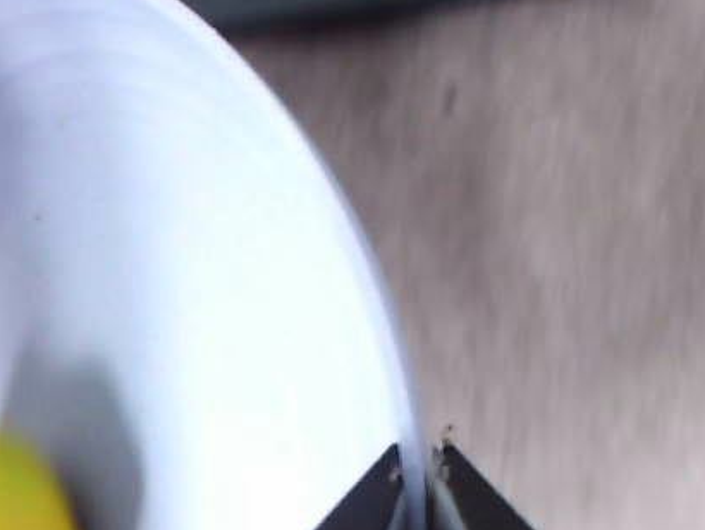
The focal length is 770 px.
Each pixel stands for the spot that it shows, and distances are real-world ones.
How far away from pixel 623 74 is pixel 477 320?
3.39 inches

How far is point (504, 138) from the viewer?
0.24 meters

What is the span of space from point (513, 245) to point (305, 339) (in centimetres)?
10.5

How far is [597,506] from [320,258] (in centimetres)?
12.8

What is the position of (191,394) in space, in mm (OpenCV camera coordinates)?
(-37, 30, 183)

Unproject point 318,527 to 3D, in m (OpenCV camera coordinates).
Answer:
(-0.004, 0.033, 0.097)

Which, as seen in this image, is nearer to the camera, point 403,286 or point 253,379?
point 253,379

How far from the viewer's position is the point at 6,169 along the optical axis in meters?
0.20

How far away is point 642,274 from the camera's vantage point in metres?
0.22

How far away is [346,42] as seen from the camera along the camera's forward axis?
282 mm

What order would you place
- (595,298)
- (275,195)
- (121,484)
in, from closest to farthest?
(275,195) < (121,484) < (595,298)

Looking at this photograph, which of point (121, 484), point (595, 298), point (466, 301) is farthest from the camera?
point (466, 301)

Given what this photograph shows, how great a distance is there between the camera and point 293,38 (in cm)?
29.4

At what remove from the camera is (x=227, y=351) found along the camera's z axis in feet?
0.57

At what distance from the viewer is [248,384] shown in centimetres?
17.1

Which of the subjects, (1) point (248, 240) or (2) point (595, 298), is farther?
(2) point (595, 298)

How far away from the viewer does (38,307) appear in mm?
207

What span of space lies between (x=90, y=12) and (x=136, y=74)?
0.01 metres

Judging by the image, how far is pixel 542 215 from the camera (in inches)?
9.31

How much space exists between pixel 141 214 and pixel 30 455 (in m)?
0.07

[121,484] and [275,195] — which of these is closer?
[275,195]

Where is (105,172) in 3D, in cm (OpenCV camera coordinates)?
(-5.6, -2.1, 18.6)

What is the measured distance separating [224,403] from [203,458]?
0.02 m
